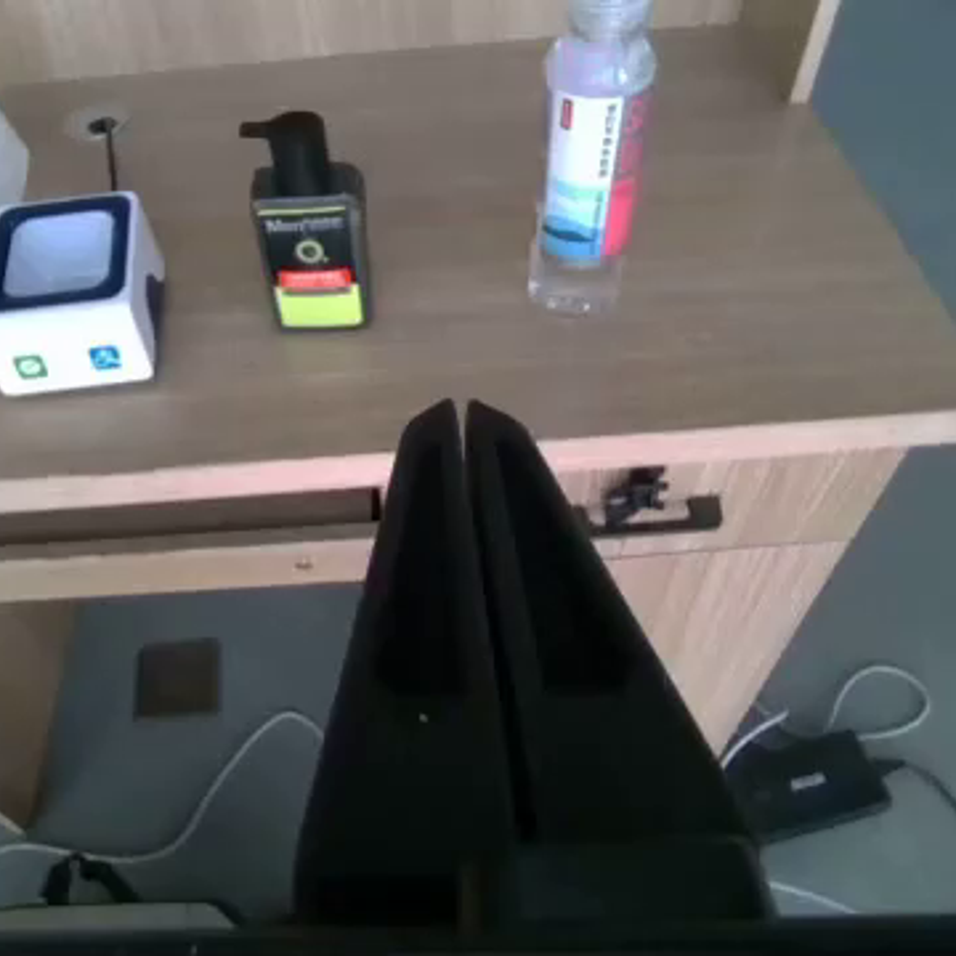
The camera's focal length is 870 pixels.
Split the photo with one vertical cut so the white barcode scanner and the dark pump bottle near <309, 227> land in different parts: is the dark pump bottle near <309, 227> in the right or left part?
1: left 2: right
2
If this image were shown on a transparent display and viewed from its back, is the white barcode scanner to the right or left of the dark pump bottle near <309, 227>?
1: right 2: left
1
